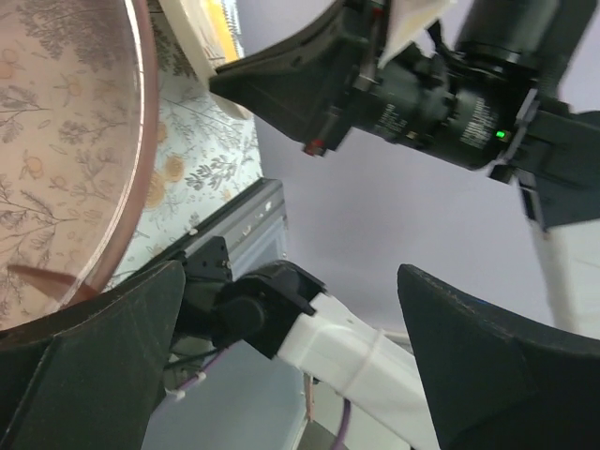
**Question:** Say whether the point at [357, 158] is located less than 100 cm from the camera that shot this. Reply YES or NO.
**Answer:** YES

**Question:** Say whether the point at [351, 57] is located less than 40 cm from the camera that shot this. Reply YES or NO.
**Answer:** YES

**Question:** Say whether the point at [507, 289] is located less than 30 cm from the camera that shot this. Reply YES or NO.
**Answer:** NO

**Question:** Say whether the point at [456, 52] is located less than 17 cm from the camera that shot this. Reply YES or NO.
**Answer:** NO

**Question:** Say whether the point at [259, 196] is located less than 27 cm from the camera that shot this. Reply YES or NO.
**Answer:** NO

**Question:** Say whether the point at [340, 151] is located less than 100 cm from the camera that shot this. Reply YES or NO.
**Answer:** YES

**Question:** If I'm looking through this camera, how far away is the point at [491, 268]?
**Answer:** Roughly 55.5 cm

